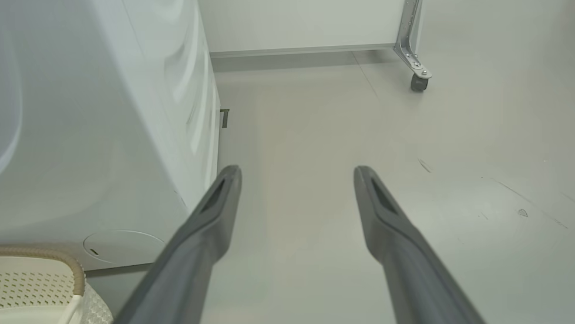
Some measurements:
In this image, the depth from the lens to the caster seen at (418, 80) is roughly 77.4 cm.
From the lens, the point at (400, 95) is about 77.5 cm away.
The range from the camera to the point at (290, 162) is 60.6 cm.
